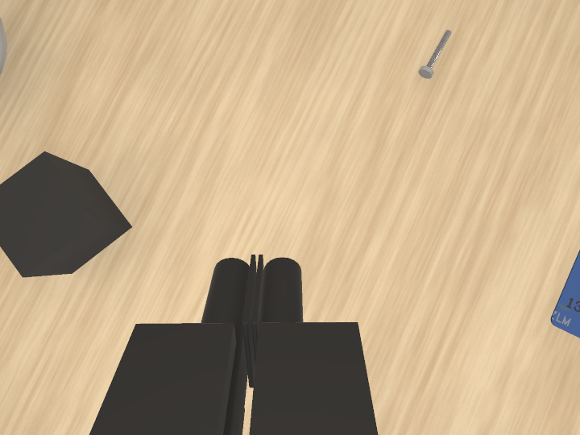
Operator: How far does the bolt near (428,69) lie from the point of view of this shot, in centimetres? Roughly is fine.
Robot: 20
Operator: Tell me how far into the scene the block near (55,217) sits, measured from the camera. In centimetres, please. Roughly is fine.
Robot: 16
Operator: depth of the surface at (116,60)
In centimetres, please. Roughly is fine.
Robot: 21
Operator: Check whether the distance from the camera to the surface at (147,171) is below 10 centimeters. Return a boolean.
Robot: False
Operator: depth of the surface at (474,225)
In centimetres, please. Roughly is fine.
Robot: 20
